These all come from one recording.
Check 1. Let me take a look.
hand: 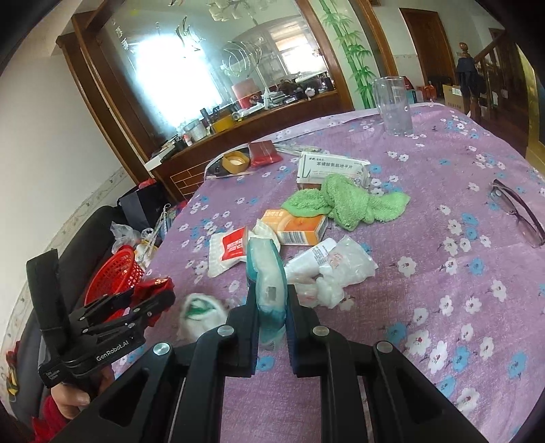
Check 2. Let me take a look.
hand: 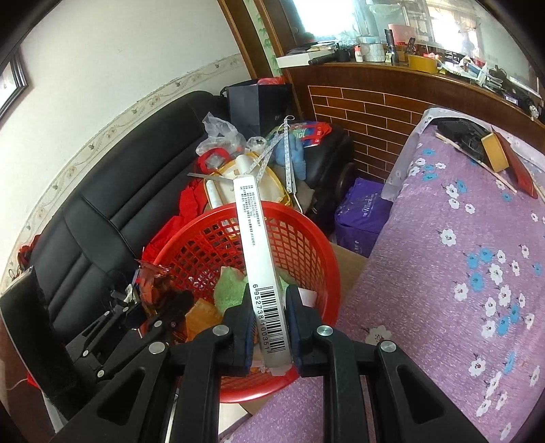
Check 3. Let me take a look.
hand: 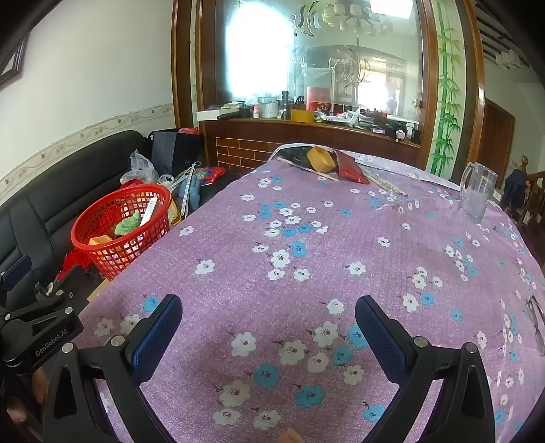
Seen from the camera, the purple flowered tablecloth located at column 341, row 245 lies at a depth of 28.0 cm.
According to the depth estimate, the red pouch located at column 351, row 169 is 48.1 cm from the camera.
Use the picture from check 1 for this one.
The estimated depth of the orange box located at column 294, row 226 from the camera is 27.5 cm.
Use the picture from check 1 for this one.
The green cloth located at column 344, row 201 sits 23.0 cm from the camera.
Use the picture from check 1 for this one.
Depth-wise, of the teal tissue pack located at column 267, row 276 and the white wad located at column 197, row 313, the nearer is the teal tissue pack.
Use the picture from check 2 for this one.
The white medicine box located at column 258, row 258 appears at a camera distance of 10.6 cm.
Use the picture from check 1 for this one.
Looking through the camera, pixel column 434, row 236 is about 19.4 cm away.
